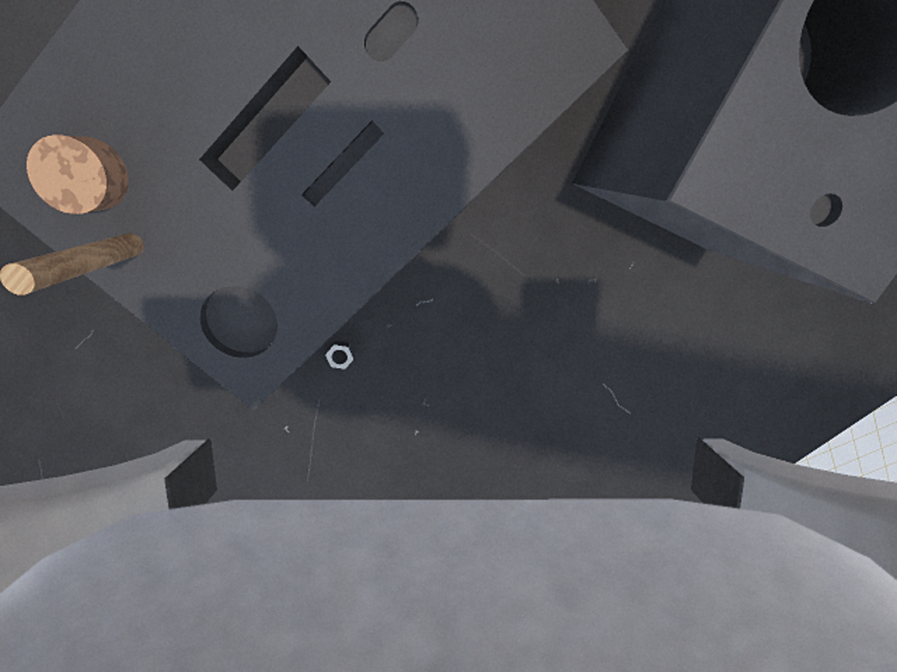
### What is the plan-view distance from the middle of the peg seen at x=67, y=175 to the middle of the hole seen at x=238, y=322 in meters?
0.06 meters

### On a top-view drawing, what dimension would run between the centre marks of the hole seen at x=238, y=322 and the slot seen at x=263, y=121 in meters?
0.06 meters

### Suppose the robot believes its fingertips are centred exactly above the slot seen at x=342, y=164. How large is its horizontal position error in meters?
0.06 meters

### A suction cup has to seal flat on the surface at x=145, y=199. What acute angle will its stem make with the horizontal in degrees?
90°

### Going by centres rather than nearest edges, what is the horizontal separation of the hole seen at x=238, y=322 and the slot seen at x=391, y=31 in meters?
0.10 meters

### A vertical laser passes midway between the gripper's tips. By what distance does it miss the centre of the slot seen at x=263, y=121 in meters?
0.08 meters

